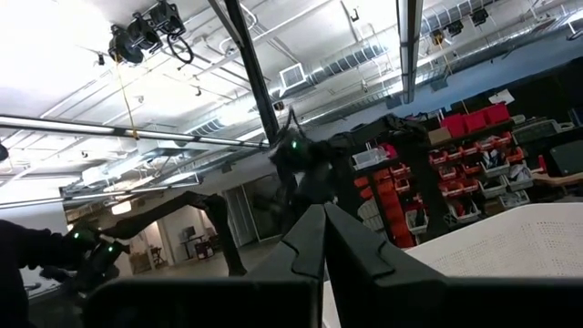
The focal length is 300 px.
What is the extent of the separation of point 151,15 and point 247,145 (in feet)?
10.63

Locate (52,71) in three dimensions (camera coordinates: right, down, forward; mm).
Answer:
(-2445, -966, 2977)

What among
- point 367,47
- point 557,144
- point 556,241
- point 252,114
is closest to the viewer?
point 556,241

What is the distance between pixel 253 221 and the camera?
5.62m

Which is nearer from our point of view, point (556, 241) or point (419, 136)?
point (556, 241)

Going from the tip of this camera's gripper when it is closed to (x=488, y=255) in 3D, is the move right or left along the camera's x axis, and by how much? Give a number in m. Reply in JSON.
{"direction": "right", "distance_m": 0.271}

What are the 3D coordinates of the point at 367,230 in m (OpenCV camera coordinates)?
(0.021, 0.018, 0.083)

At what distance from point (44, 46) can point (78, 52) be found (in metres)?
0.26

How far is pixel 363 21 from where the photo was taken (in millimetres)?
3884

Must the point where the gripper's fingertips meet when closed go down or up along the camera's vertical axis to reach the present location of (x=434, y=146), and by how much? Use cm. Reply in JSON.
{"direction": "up", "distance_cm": 17.4}

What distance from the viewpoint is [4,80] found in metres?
2.87

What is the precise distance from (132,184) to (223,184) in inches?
66.86

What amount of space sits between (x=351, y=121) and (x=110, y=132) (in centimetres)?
418.5

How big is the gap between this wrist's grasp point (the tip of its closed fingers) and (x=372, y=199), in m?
3.07

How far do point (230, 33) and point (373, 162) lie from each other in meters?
2.33

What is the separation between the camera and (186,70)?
375.5 cm

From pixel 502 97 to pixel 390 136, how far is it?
5465 mm

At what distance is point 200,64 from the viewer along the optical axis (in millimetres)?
3764

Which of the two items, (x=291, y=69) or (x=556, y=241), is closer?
(x=556, y=241)

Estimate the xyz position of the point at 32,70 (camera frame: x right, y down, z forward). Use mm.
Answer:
(-2570, -946, 2890)

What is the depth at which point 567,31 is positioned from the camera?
475.2 centimetres

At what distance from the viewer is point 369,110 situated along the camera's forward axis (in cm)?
577.1

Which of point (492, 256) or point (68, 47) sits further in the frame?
point (68, 47)

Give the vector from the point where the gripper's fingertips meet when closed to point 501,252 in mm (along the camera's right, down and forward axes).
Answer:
(291, 106, 313)

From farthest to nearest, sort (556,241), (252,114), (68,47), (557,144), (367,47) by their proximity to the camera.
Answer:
(252,114) → (367,47) → (68,47) → (557,144) → (556,241)

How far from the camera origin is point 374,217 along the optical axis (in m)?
3.02

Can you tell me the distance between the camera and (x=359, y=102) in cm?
559.3
